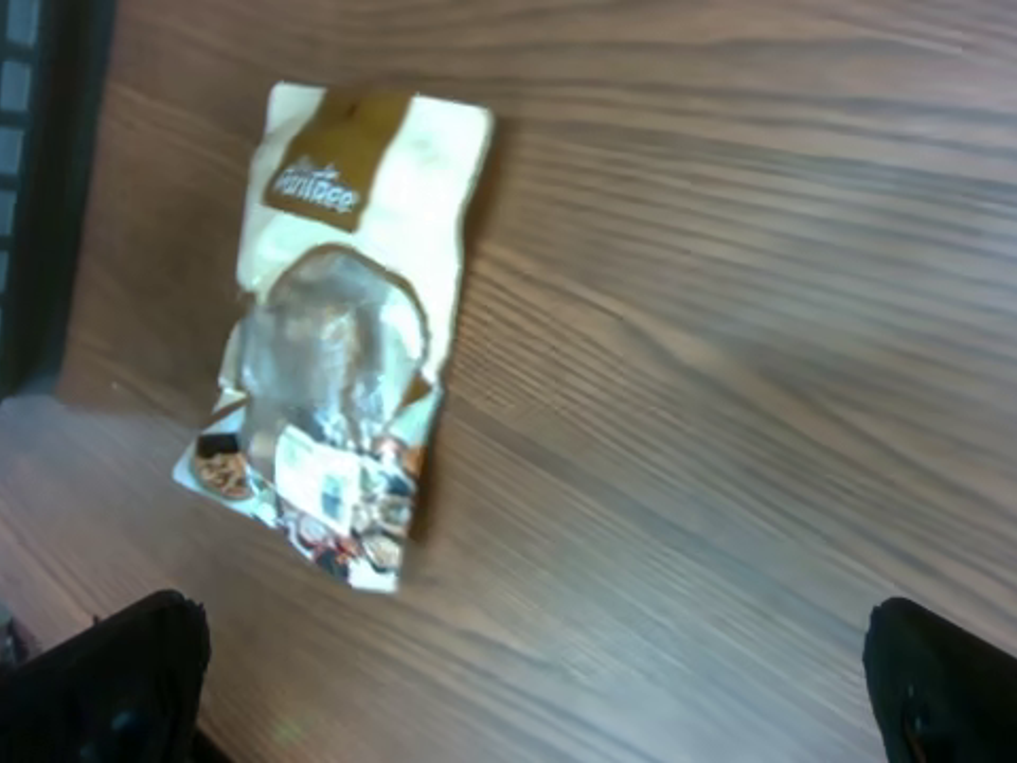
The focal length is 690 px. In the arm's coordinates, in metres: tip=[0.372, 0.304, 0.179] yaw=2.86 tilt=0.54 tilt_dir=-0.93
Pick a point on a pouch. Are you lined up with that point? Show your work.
Pouch: pixel (346, 318)
Going straight down, the gripper lands at: (764, 421)
Offset right in the picture ≈ -0.185 m
Offset up in the picture ≈ 0.037 m
Picture right, in the arm's axes = (cos(yaw), sin(yaw)) = (cos(2.86), sin(2.86)) = (-0.961, 0.278)
Picture up, in the arm's axes = (-sin(yaw), cos(yaw)) = (-0.278, -0.961)
Move = offset right × picture right + offset up × picture up = -0.185 × (-0.961, 0.278) + 0.037 × (-0.278, -0.961) = (0.167, -0.087) m
New position = tip + move = (0.372, 0.304) + (0.167, -0.087) = (0.539, 0.217) m
Distance to move = √(0.167² + (-0.087)²) = 0.188 m
Lined up (within 0.02 m)? 0.188 ≥ 0.02, so no
